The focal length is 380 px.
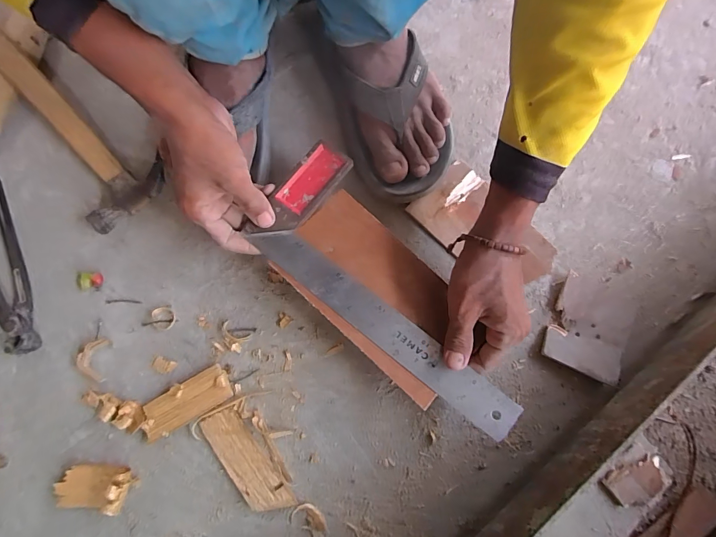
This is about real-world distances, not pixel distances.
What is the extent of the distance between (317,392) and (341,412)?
0.100ft

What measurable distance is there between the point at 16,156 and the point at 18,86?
0.236ft

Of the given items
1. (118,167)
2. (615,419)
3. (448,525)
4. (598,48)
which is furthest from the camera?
(118,167)

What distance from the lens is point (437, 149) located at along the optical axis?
40.3cm

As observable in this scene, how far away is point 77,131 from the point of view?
0.397 meters

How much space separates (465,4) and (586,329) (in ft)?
1.342

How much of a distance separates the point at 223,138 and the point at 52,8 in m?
0.129

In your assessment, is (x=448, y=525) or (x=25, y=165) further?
(x=25, y=165)

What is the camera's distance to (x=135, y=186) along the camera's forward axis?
395mm

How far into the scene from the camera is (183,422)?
355 mm

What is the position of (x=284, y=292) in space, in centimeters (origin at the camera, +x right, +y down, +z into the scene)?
(-7.6, 2.5, 39.4)

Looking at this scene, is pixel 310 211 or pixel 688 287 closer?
pixel 310 211

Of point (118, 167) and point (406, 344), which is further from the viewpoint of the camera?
point (118, 167)

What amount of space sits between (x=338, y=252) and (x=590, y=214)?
10.92 inches

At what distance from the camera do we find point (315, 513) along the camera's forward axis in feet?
1.135

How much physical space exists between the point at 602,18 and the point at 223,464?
45.3cm

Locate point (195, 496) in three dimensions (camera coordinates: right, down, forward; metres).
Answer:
(-0.150, 0.210, 0.350)

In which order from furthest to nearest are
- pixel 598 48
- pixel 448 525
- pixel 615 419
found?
pixel 448 525 > pixel 615 419 > pixel 598 48

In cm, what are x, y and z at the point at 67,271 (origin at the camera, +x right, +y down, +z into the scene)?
(-30.4, 0.3, 39.7)

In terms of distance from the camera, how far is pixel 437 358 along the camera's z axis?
336mm

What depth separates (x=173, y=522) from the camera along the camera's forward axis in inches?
13.54

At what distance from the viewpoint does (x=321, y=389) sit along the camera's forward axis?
0.372m

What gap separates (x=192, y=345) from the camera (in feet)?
1.243
